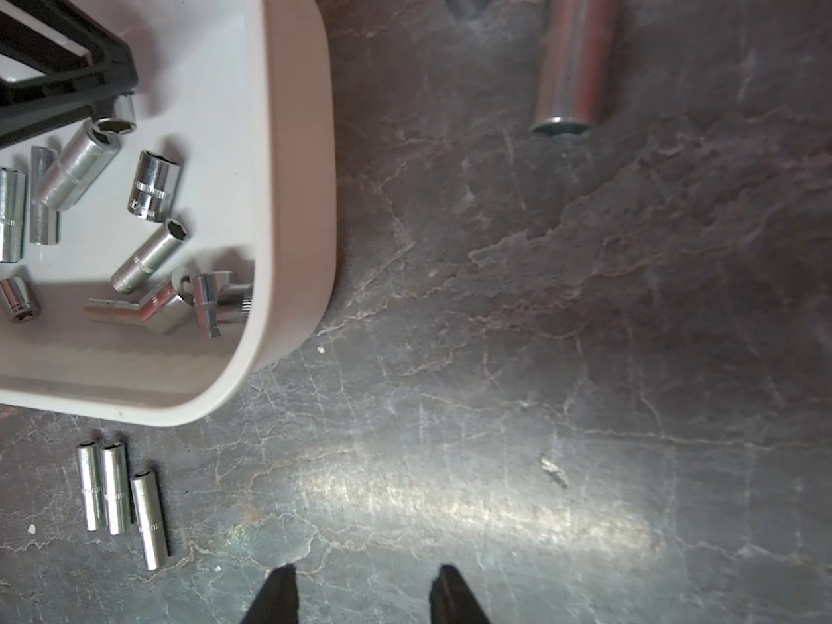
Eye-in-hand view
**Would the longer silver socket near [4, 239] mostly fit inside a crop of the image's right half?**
no

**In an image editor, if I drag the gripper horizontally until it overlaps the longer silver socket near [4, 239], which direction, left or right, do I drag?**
left

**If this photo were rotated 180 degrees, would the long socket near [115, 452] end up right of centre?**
yes

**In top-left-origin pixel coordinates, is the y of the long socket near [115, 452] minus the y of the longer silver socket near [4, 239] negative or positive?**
positive

